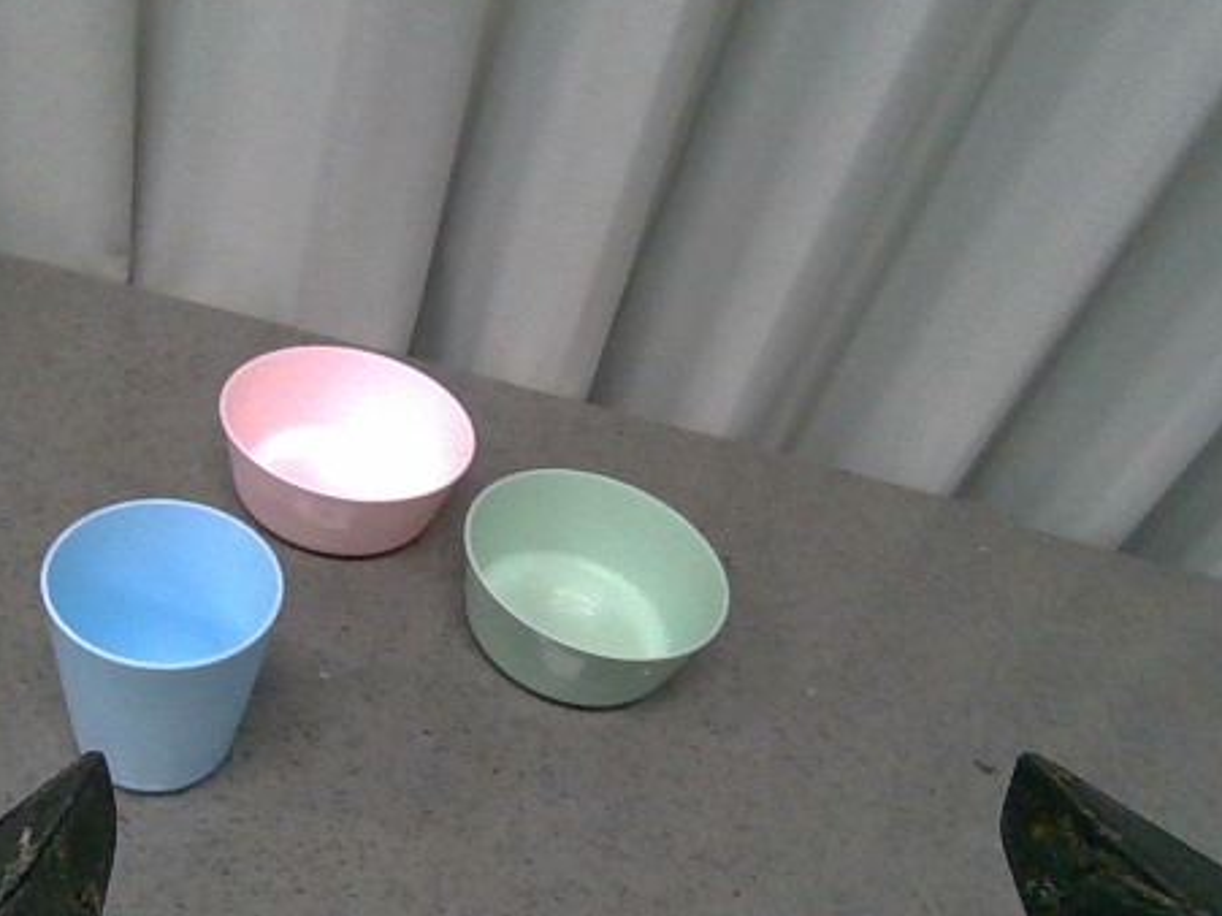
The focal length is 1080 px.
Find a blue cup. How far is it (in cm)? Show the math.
Position in the image: (158, 589)
Endpoints: (144, 501), (202, 780)
Size in pixels = √((202 - 144)² + (780 - 501)²) = 285 px
Real size ≈ 10.1 cm
Depth = focal length × real size / size in pixels = 1080 × 10.1 / 285 = 38.3 cm
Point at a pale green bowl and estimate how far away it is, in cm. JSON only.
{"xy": [597, 589], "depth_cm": 52.2}
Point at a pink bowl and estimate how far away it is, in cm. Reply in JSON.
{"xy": [350, 445], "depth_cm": 56.4}
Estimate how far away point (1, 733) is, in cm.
38.9
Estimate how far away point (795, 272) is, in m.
0.605
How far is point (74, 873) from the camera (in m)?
0.089
